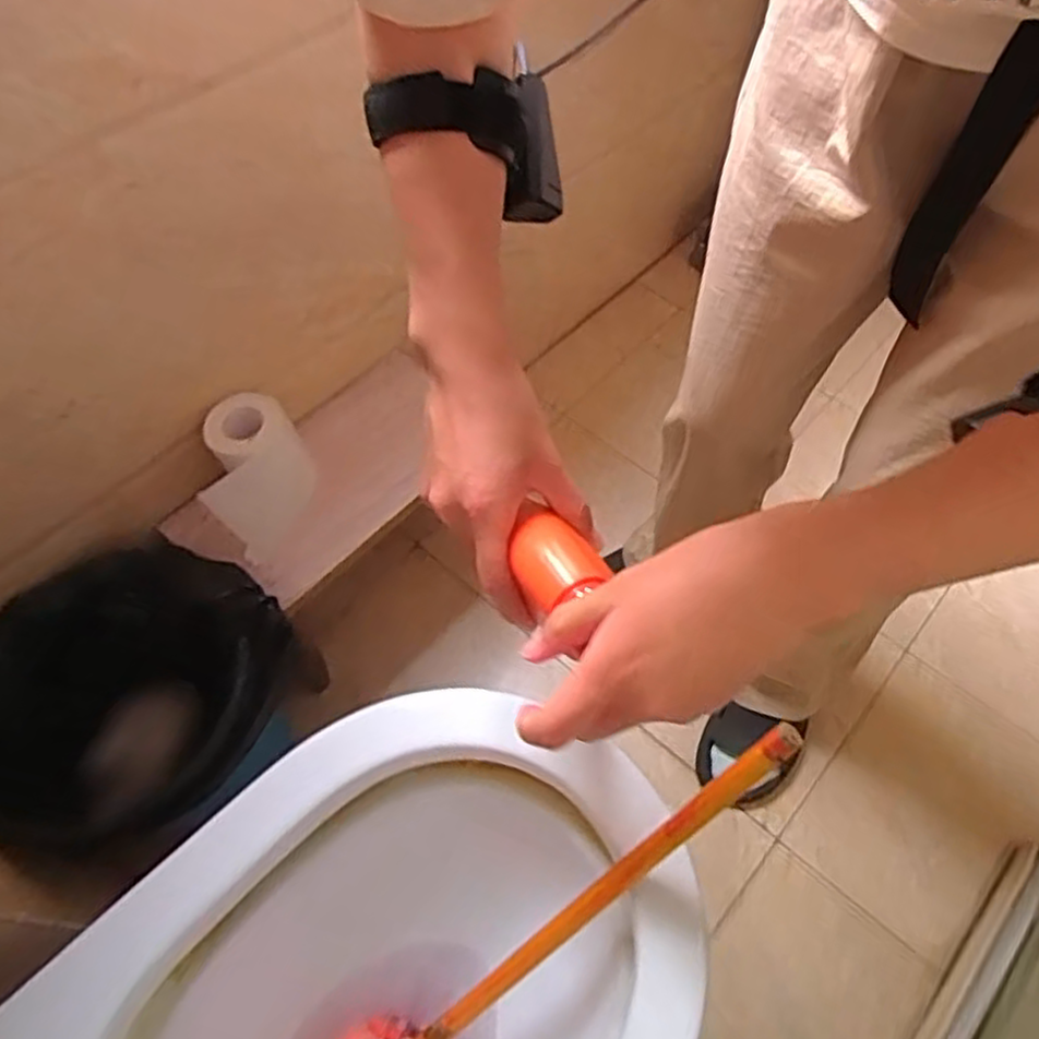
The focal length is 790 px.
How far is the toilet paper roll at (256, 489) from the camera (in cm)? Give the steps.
Edges: (257, 393), (257, 566)
True span: about 18.2 cm
Span in the image = 566 - 393 = 173 px
Distance from the camera = focal length * true span / span in the image = 790 * 18.2 / 173 = 83.1 cm
